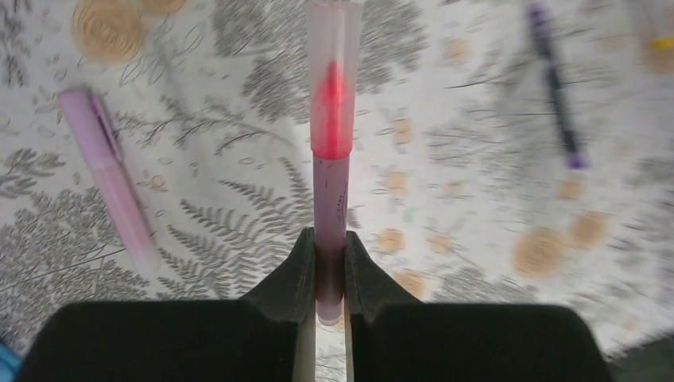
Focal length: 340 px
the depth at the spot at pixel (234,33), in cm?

21 cm

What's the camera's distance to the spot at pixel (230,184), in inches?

9 in

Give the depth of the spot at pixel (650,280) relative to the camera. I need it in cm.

27 cm

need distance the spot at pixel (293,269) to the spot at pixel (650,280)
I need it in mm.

319 mm

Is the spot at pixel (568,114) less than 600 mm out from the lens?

yes

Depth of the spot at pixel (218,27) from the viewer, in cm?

20 cm

